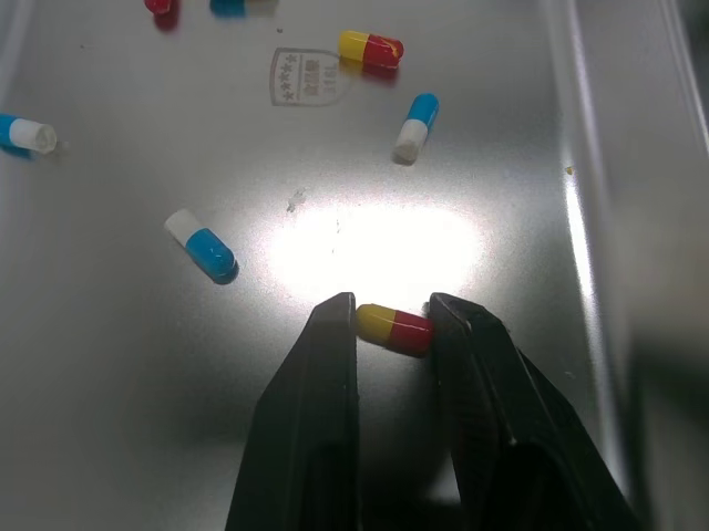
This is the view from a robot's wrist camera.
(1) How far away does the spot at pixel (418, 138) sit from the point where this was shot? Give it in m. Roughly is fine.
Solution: 0.12 meters
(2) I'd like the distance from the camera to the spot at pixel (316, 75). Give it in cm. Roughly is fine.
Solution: 13 centimeters
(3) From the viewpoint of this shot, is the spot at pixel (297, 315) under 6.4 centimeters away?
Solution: no
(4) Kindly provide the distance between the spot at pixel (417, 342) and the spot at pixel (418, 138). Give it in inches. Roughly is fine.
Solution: 2 inches
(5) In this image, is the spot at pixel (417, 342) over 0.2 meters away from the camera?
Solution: no
